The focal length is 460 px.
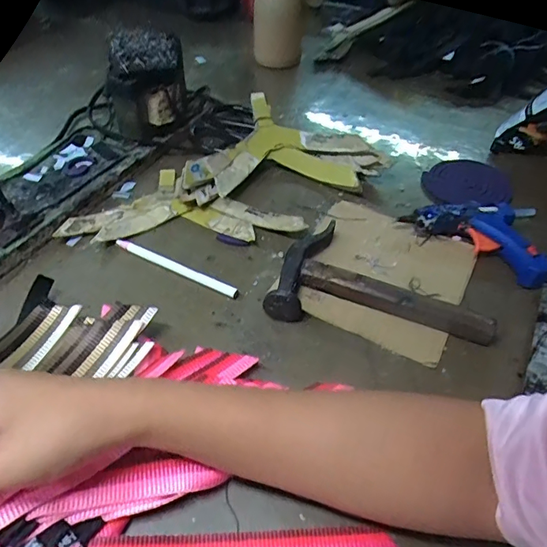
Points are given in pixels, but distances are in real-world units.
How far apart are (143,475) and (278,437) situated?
0.10 m

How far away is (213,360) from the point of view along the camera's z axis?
36.6 centimetres

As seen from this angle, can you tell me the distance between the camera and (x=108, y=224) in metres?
0.48

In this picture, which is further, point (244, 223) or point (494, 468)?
point (244, 223)

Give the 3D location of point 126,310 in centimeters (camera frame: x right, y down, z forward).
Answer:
(-11.8, 3.0, 37.2)

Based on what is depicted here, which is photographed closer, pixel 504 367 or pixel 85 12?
pixel 504 367

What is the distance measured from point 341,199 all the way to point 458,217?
0.12 meters

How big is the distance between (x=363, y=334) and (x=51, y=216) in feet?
1.07

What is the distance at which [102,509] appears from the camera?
0.28 m

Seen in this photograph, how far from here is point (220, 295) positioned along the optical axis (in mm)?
418

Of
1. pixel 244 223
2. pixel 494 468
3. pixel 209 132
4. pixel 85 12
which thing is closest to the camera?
pixel 494 468

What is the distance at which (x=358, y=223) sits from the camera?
19.31 inches

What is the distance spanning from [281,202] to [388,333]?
0.20 meters

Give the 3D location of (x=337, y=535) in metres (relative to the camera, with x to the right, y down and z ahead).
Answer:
(0.039, 0.162, 0.287)

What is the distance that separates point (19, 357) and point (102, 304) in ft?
0.26

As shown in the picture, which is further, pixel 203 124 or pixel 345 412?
pixel 203 124

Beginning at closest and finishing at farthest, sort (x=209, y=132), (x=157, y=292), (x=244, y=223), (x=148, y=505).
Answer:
(x=148, y=505) → (x=157, y=292) → (x=244, y=223) → (x=209, y=132)

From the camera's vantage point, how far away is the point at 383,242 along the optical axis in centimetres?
46.7

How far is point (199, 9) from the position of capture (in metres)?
0.89

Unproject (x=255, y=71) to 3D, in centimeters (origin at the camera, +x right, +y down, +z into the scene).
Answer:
(-3.0, -34.1, 78.2)

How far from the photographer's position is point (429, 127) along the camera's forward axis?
665mm

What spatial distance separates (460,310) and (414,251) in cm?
9.5

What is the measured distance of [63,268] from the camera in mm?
438
